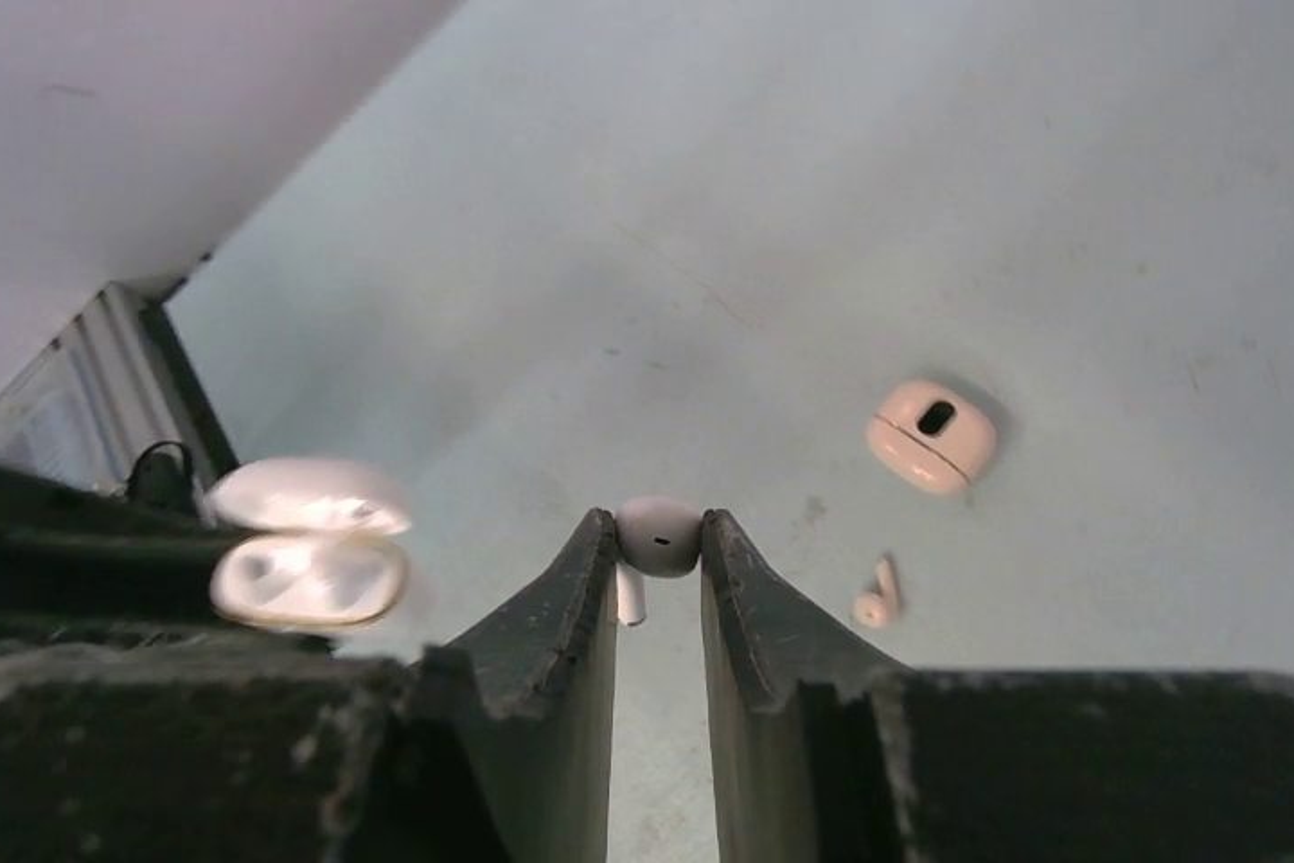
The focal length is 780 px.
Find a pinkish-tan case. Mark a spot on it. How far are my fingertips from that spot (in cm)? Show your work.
Where the fingertips would meet: at (658, 525), depth ≈ 14.9 cm
Pinkish-tan case: at (928, 430), depth ≈ 34.8 cm
Ahead = object depth − fingertip depth = 34.8 − 14.9 = 19.9 cm
Right of the fingertips ≈ 12.0 cm
Down from the fingertips ≈ -1.9 cm
Total distance = √(ahead² + right² + down²) = √(19.9² + 12.0² + (-1.9)²) = 23.3 cm
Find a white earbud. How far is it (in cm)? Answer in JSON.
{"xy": [658, 522], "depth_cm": 14.6}
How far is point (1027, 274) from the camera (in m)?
0.377
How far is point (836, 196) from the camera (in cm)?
43.1
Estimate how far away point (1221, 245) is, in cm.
34.8
